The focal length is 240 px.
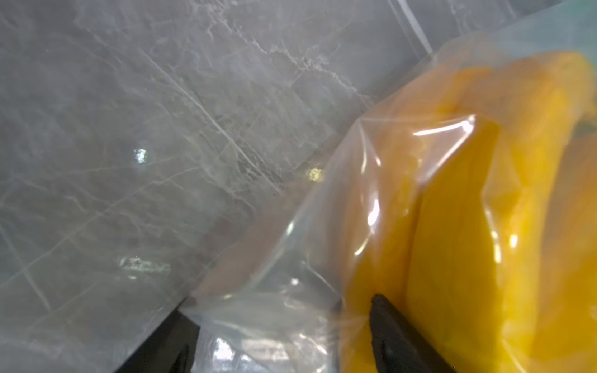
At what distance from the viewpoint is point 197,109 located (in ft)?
0.356

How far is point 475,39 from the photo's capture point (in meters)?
0.144

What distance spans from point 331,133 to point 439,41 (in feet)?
0.276

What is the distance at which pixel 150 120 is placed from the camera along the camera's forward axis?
104 millimetres

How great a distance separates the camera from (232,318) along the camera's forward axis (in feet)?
0.377

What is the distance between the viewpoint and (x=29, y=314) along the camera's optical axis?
0.097m

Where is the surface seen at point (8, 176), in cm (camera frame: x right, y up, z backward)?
(-11.9, 0.4, -9.2)

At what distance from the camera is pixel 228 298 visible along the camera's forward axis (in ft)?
0.375

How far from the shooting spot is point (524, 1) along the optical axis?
0.152 m

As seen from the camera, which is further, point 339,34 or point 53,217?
point 339,34

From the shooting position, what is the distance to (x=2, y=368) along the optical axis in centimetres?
9.5

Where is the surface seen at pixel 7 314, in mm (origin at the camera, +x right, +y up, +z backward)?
(-119, -49, -95)

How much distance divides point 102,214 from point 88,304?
0.120 feet

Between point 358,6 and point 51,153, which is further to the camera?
point 358,6

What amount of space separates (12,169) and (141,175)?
0.160 feet

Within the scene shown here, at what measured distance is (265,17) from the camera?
0.374ft

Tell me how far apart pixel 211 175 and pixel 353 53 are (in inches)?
3.70

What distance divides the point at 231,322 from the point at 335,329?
50mm

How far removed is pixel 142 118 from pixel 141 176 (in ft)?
0.080

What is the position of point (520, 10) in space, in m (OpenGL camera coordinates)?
(0.137, 0.102, -0.151)
